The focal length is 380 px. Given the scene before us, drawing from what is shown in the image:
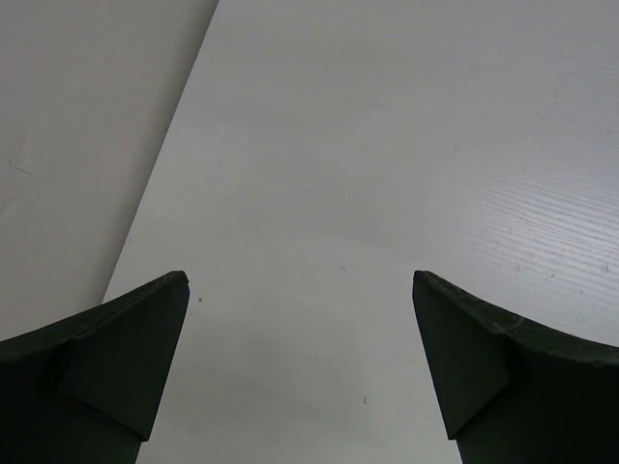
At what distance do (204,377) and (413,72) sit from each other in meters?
0.301

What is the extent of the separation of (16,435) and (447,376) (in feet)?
0.342

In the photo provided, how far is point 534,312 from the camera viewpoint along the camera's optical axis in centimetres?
26.2

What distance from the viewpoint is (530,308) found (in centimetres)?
26.3

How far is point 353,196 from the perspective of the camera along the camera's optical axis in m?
0.302

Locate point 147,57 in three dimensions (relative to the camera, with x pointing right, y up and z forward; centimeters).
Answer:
(-13.8, 15.1, 31.4)

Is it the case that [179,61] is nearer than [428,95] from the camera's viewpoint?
No

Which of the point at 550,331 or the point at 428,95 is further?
the point at 428,95

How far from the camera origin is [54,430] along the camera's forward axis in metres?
0.074

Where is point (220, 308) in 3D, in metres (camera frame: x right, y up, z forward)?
(-0.076, -0.059, 0.311)

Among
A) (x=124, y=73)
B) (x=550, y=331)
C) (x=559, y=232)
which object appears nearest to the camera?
(x=550, y=331)

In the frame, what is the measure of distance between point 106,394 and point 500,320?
9.8cm

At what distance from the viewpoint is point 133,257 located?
33.6 centimetres

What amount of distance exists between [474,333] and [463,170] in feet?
0.722

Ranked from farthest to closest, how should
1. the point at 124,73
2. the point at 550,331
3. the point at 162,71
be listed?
the point at 162,71 > the point at 124,73 > the point at 550,331

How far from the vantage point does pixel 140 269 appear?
33.2 centimetres

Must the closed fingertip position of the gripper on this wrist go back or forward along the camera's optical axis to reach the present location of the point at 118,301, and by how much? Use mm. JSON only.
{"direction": "back", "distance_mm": 40}

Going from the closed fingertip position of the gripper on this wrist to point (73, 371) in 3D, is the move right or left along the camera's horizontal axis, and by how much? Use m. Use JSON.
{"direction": "left", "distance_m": 0.045}

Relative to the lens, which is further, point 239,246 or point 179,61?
point 179,61

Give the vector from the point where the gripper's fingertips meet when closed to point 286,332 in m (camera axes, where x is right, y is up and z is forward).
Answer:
(-0.014, -0.058, 0.147)

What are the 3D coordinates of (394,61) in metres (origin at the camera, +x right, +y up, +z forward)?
(0.068, 0.146, 0.312)

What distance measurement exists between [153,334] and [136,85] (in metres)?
0.266

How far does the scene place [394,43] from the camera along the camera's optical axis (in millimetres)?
315

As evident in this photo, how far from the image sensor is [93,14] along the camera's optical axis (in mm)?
259

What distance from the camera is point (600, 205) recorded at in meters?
0.263

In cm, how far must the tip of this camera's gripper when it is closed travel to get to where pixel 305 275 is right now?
15.2

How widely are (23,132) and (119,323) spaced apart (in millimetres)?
216
